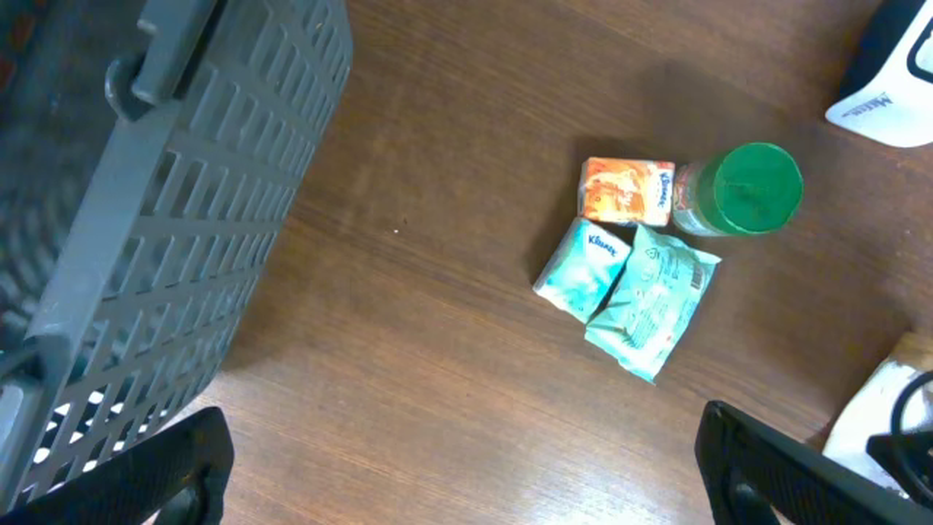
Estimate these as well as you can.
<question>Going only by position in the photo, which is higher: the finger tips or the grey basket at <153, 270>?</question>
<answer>the grey basket at <153, 270></answer>
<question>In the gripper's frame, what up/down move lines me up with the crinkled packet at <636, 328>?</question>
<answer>down: 14.5 cm</answer>
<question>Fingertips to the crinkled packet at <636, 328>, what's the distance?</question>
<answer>32.0 cm</answer>
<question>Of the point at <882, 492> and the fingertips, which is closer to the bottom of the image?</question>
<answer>the point at <882, 492></answer>
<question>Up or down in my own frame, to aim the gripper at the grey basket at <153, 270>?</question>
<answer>down</answer>
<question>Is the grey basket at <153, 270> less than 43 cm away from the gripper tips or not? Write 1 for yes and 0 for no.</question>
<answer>1</answer>
